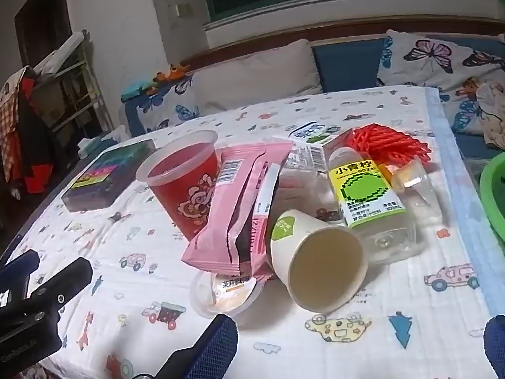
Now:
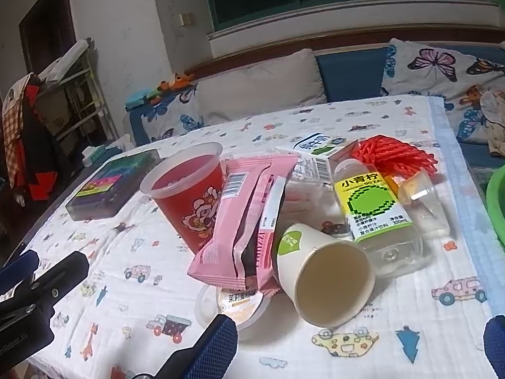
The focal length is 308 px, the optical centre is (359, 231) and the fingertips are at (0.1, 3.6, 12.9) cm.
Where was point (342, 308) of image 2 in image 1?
[336, 293]
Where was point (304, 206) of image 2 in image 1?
[298, 193]
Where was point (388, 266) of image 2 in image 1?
[381, 252]
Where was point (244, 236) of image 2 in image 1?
[238, 221]
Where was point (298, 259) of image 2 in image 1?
[291, 244]
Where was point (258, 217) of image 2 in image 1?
[252, 203]
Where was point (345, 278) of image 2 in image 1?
[338, 264]
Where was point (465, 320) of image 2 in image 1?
[459, 306]
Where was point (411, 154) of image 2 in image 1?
[406, 143]
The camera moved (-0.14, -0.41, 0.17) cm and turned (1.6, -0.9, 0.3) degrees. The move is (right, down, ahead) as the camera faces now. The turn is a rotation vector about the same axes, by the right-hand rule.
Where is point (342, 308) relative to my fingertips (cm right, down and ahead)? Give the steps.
Match in image 1: (336, 293)
Lens distortion: small
With the camera's turn undone = (336, 293) rotated by (-1.6, 0.9, -0.3) degrees = (341, 302)
Shift in y = 302 - 308 = -6 px, too small to triangulate
Estimated depth ≈ 23.3 cm
Right of the camera = (x - centre x) × depth / focal length = (342 - 359) × 23.3 / 308 = -1.3 cm
Down from the camera = (y - centre y) × depth / focal length = (308 - 231) × 23.3 / 308 = 5.8 cm
Offset = (right, down, depth) - fingertips = (-1.3, 5.8, 23.3) - (0.1, 3.6, 12.9) = (-1.4, 2.2, 10.4) cm
Between the fingers? no
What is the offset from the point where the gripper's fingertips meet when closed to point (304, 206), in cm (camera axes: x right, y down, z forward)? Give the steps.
Match in image 1: (298, 193)
Lens distortion: small
With the camera's turn undone = (298, 193) rotated by (-1.6, 0.9, -0.3) degrees = (303, 202)
Shift in y = 202 - 206 = -4 px, too small to triangulate
Estimated depth ≈ 33.0 cm
Right of the camera = (x - centre x) × depth / focal length = (304 - 359) × 33.0 / 308 = -5.9 cm
Down from the camera = (y - centre y) × depth / focal length = (206 - 231) × 33.0 / 308 = -2.7 cm
Offset = (right, down, depth) - fingertips = (-5.9, -2.7, 33.0) - (0.1, 3.6, 12.9) = (-6.0, -6.3, 20.1) cm
Between the fingers? no
